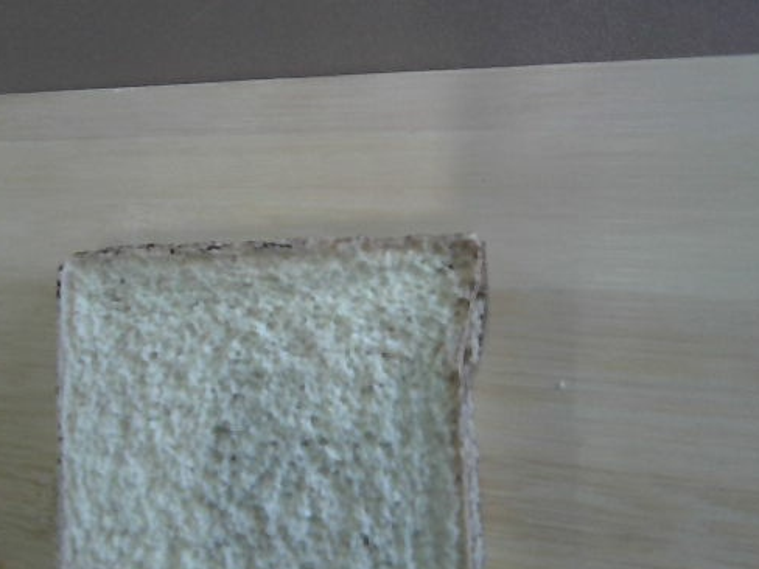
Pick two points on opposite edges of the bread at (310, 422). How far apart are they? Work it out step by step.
True size: about 10.7 cm
Opposite edges: (59, 422), (472, 422)
Size in pixels = 472 - 59 = 413 px
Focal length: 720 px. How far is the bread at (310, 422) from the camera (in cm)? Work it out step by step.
Distance from the camera = focal length * true size / size in pixels = 720 * 10.7 / 413 = 18.7 cm
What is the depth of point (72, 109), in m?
0.219
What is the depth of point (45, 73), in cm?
23.7
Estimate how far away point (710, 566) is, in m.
0.148
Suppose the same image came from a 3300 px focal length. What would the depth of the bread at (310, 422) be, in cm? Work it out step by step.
Distance from the camera = focal length * true size / size in pixels = 3300 * 10.7 / 413 = 85.5 cm
